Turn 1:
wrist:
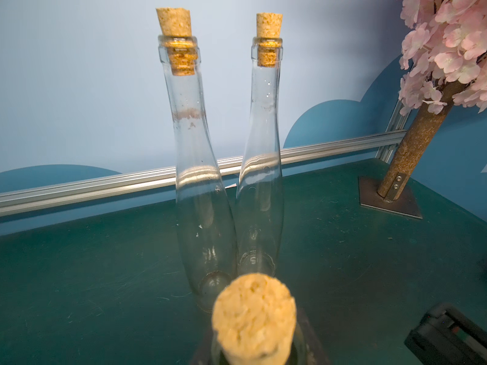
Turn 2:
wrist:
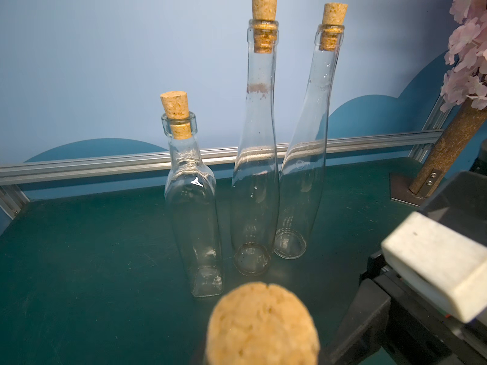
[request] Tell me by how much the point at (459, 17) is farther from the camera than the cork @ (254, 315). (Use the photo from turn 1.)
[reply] 9.6 inches.
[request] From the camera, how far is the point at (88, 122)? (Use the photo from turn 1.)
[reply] 16.3 inches.
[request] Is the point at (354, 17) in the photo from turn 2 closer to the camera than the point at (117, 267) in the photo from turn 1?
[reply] No.
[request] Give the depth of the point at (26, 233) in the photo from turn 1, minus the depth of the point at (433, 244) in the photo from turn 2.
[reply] 14.5 inches.
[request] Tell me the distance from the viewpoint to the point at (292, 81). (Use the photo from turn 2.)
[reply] 20.1 inches.
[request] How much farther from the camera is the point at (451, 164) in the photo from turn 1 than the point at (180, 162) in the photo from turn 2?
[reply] 13.8 inches.
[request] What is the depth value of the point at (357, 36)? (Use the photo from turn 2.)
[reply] 19.2 inches.
